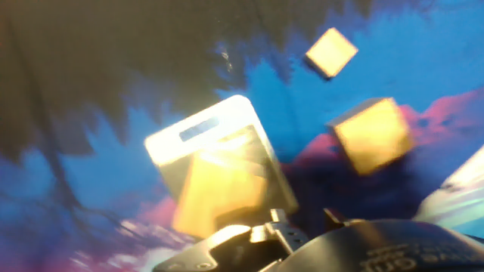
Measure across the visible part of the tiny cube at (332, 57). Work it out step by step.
Physical size: about 3.2 cm
Edge pixels: (316, 42), (343, 67)
Size in the image = sqrt((343 - 316)^2 + (67 - 42)^2) = 37 px
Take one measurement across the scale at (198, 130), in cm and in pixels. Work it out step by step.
Physical size: about 10.6 cm
Edge pixels: (171, 196), (272, 150)
Size in the image = sqrt((272 - 171)^2 + (196 - 150)^2) = 111 px
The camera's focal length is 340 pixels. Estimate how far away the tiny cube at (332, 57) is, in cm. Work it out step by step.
Depth = focal length * physical size / size in the image = 340 * 3.2 / 37 = 29.4 cm
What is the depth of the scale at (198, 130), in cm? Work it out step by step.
Depth = focal length * physical size / size in the image = 340 * 10.6 / 111 = 32.5 cm
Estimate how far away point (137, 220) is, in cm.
34.4
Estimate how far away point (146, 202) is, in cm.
34.3
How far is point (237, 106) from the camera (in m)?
0.32
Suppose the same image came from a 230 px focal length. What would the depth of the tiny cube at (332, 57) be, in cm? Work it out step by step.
Depth = focal length * physical size / size in the image = 230 * 3.2 / 37 = 19.9 cm
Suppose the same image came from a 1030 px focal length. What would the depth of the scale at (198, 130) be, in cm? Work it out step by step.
Depth = focal length * physical size / size in the image = 1030 * 10.6 / 111 = 98.4 cm
